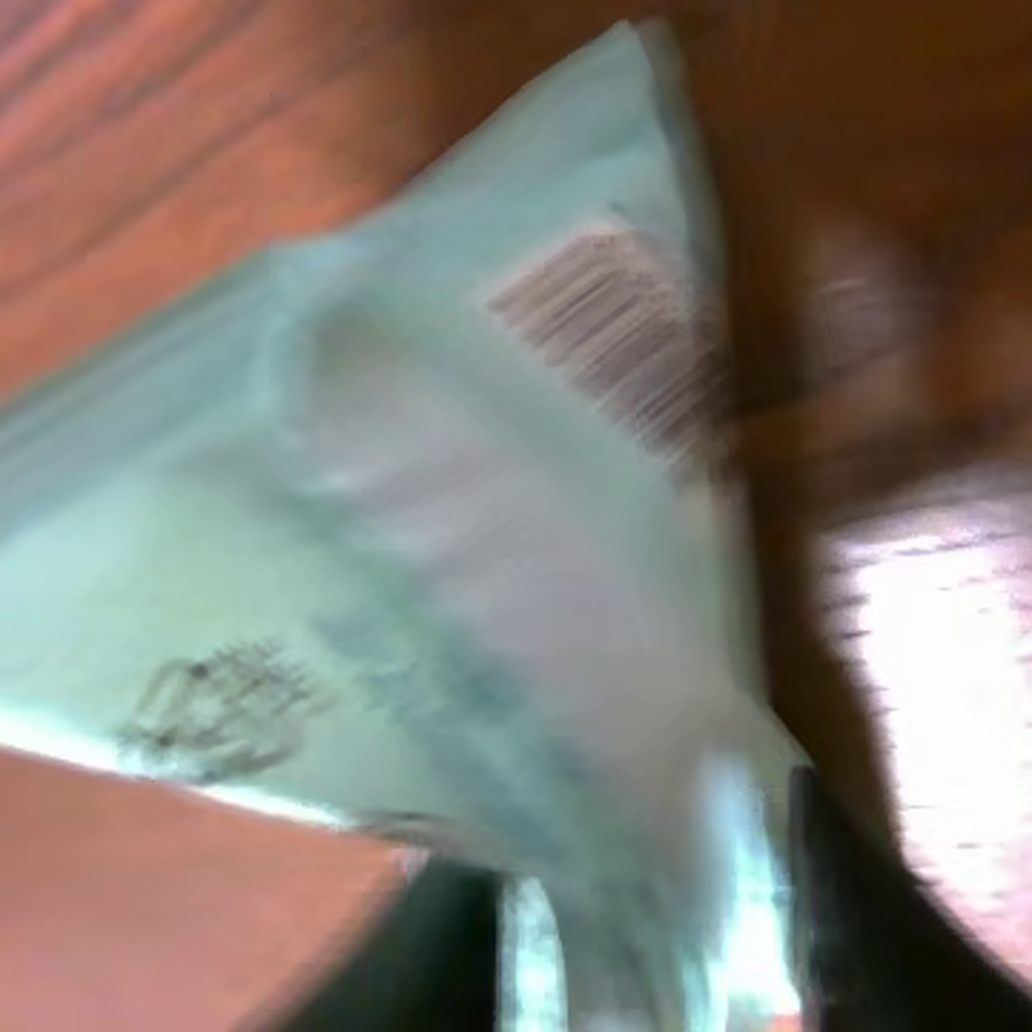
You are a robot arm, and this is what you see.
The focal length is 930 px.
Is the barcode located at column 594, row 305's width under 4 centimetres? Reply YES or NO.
YES.
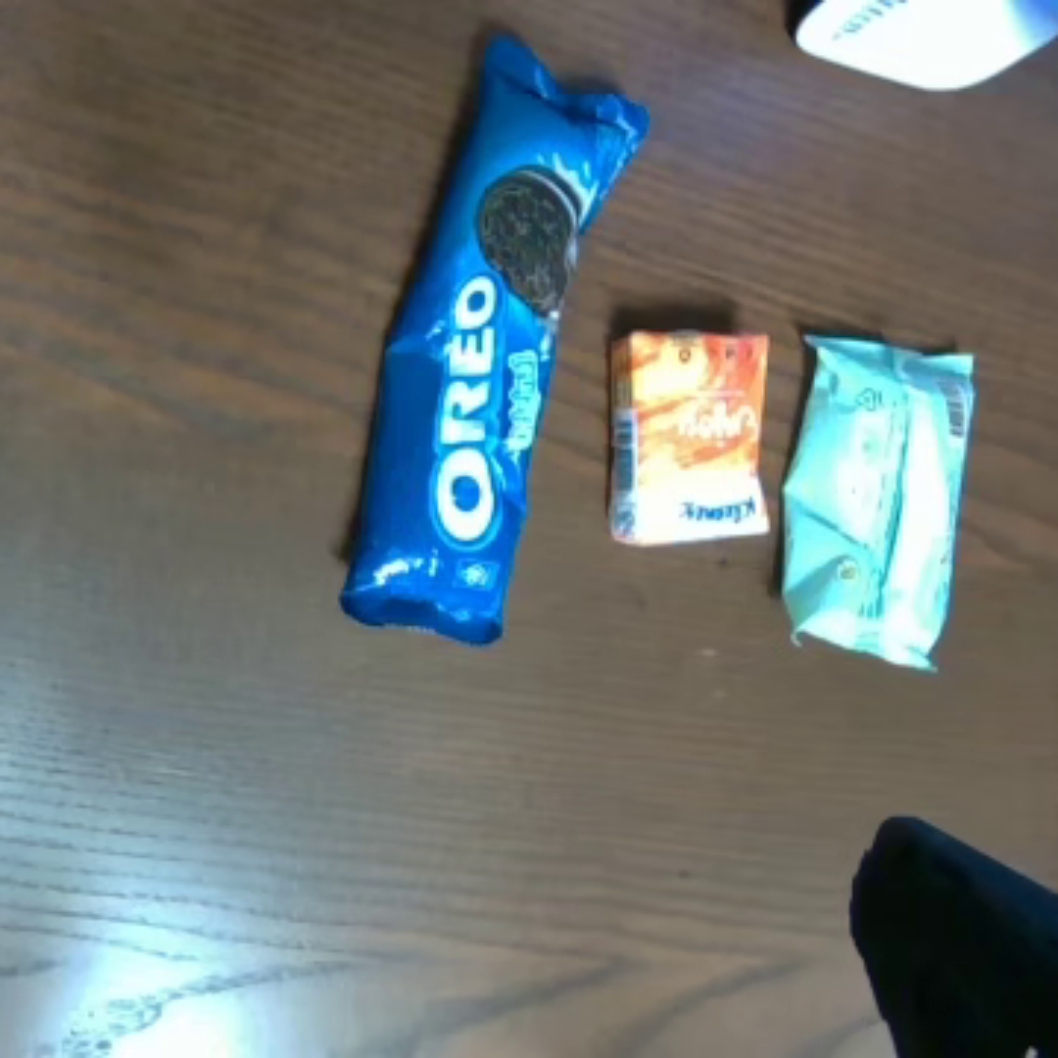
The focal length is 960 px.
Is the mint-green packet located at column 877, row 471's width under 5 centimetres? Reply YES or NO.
NO.
